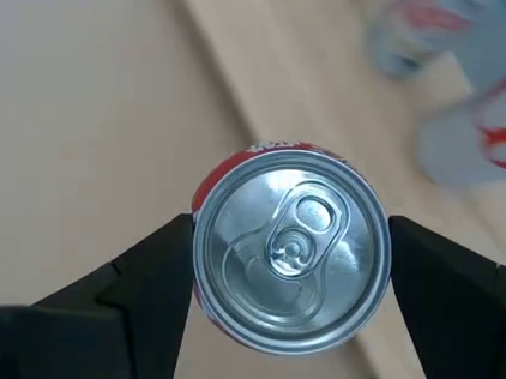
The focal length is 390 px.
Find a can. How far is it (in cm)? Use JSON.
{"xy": [291, 253], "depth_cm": 10.4}
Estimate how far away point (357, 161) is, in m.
0.301
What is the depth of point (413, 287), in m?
0.088
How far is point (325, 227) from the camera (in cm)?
10.5
